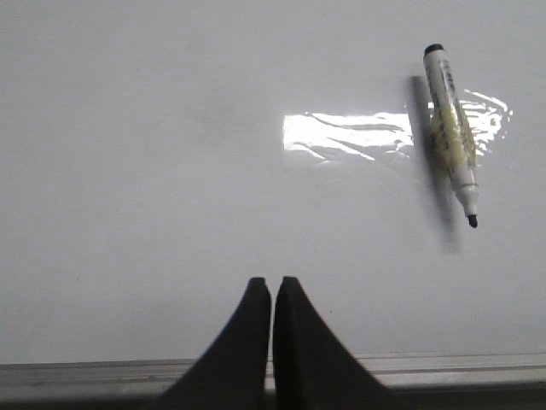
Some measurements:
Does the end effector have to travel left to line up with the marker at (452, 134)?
No.
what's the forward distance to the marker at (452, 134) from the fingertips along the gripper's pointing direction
Something like 16.5 centimeters.
